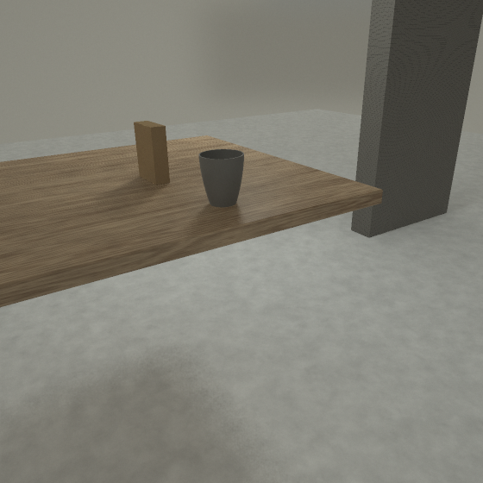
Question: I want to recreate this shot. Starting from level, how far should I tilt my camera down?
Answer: 24 deg

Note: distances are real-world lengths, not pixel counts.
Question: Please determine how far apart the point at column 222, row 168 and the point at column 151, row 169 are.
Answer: 0.232 meters

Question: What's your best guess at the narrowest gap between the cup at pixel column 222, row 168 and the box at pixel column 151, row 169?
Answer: 0.138 meters

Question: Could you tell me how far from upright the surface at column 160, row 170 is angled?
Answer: 0 deg

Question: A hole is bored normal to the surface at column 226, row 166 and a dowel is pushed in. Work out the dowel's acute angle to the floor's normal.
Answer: 86 deg

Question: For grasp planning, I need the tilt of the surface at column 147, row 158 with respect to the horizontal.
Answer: 90 deg

